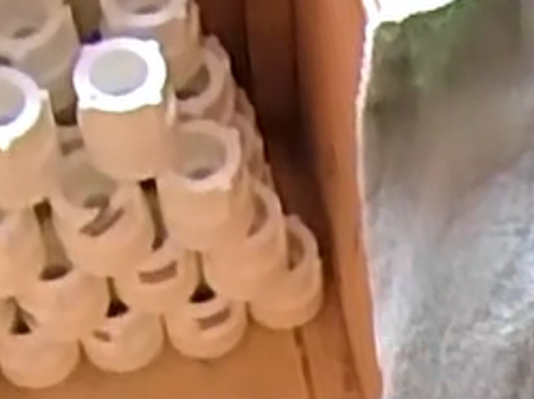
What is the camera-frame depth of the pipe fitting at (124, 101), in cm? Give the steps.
Opposite edges: (124, 36), (124, 180)
Physical span across the view ≈ 5.8 cm
Apparent span = 180 - 36 = 144 px
Focal length ≈ 1370 px
Depth = focal length * physical span / apparent span = 1370 * 5.8 / 144 = 55.2 cm
